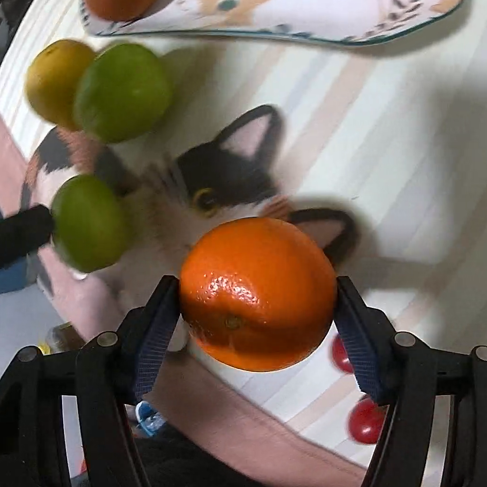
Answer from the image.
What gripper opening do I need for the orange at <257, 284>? 54 mm
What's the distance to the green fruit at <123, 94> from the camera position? 129 mm
